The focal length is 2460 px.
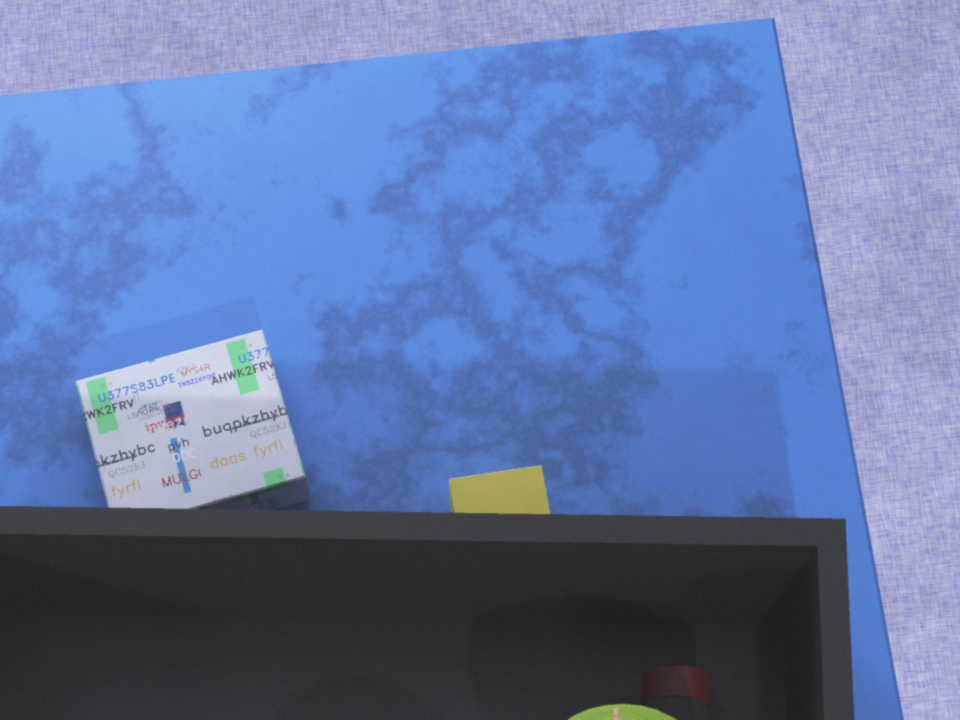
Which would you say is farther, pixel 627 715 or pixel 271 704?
pixel 271 704

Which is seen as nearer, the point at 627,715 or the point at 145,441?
the point at 627,715

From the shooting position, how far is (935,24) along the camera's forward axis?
209.9 cm

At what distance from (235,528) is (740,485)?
0.257 metres

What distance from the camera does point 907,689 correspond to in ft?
6.170

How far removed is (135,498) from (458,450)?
151 mm

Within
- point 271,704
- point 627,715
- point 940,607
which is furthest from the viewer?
point 940,607

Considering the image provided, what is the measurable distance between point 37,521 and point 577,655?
253mm

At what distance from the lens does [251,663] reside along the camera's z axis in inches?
43.06

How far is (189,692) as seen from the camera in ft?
3.572

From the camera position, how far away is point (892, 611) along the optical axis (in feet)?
6.246

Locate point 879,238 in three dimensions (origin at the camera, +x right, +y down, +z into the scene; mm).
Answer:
(329, -100, 2023)

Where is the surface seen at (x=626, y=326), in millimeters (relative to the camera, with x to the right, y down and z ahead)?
(69, -16, 1159)

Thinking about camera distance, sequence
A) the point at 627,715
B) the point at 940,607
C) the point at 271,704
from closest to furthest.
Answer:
the point at 627,715, the point at 271,704, the point at 940,607

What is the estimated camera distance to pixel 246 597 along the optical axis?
3.519ft

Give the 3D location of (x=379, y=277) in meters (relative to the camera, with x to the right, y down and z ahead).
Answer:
(-0.048, -0.039, 1.168)

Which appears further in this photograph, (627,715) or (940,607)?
(940,607)

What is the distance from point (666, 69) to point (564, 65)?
5.0 centimetres

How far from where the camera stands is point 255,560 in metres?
1.022

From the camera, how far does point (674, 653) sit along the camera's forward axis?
1.096m

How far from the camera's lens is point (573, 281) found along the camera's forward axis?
1167mm

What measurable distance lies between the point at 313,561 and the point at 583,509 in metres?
0.156

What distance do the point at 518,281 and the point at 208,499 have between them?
187 millimetres
